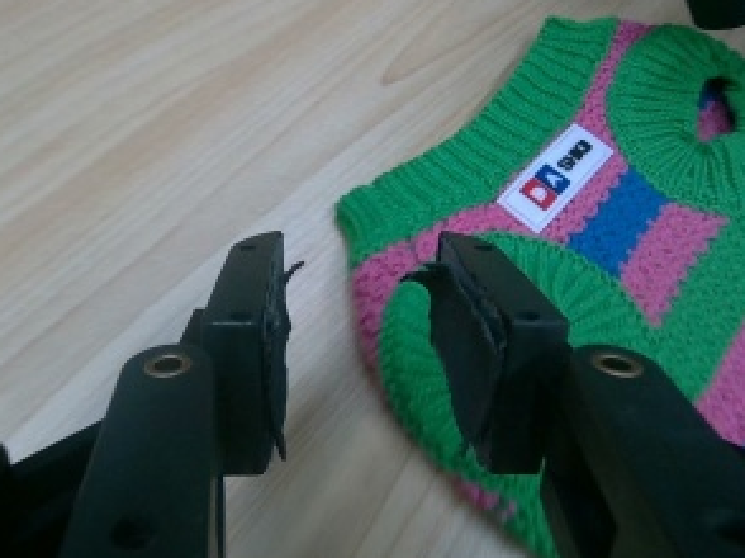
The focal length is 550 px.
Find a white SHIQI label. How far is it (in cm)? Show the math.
Position in the image: (535, 196)
Endpoints: (536, 157), (574, 195)
Size in the image = sqrt((574 - 536)^2 + (195 - 157)^2) = 54 px
Actual size ≈ 1.5 cm
Depth = focal length * actual size / size in the image = 550 * 1.5 / 54 = 15.3 cm
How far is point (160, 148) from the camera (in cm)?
15.9
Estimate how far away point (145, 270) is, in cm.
14.1
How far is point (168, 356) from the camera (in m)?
0.076
